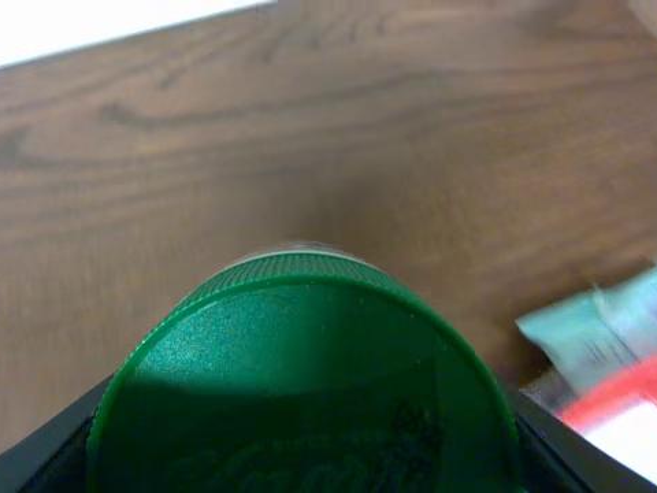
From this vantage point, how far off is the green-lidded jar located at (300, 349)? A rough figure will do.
0.07 m
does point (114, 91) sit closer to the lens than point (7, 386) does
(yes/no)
no
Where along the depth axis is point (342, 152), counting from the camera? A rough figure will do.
0.29 m
